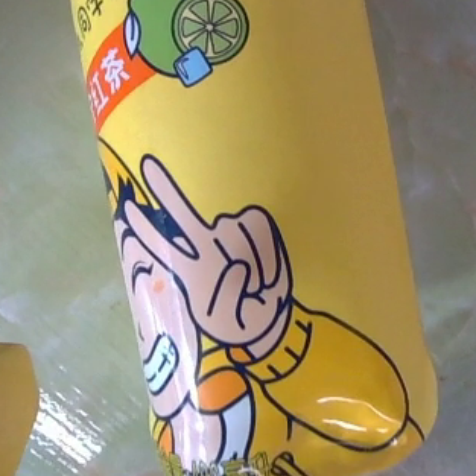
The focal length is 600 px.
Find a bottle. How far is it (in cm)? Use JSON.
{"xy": [221, 17], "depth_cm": 11.1}
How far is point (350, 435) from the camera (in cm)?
11.4
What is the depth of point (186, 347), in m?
0.113
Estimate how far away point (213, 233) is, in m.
0.111
